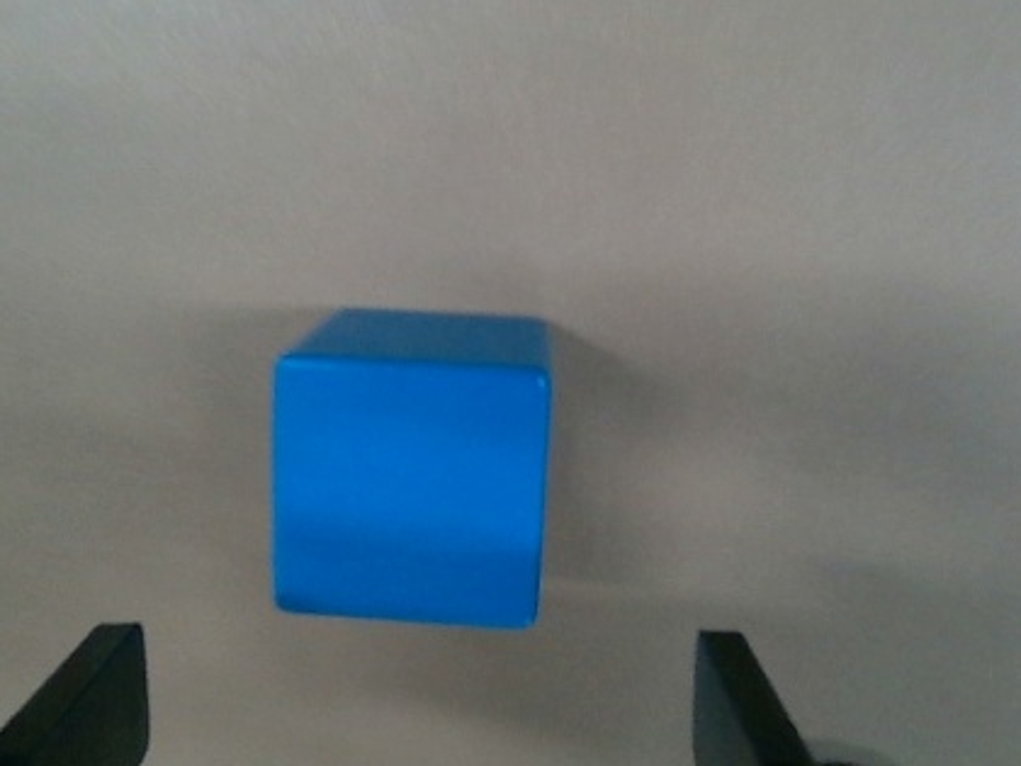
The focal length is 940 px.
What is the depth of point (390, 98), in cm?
19.9
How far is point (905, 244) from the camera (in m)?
0.199
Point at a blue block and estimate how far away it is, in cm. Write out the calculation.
Position in the image: (414, 417)
Edges: (273, 459), (545, 474)
Apparent size = sqrt((545 - 273)**2 + (474 - 459)**2) = 272 px
Actual size ~ 4.7 cm
Depth = focal length * actual size / apparent size = 940 * 4.7 / 272 = 16.2 cm
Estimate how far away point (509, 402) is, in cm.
15.9
